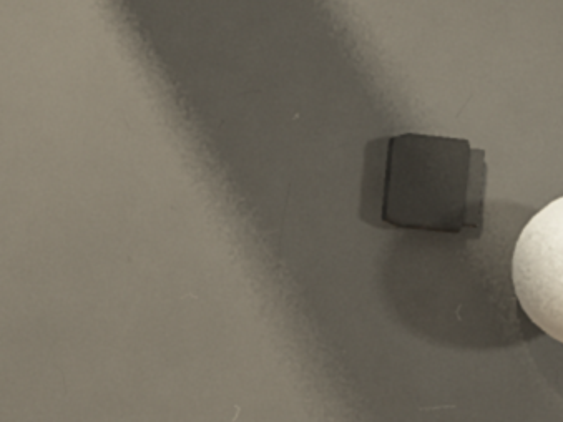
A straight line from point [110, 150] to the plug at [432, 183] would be 0.123 metres long.
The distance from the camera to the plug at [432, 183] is 0.262 metres.
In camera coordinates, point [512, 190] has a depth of 0.275 metres.
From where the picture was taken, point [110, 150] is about 0.258 metres away.
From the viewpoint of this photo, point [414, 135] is 0.264 metres away.
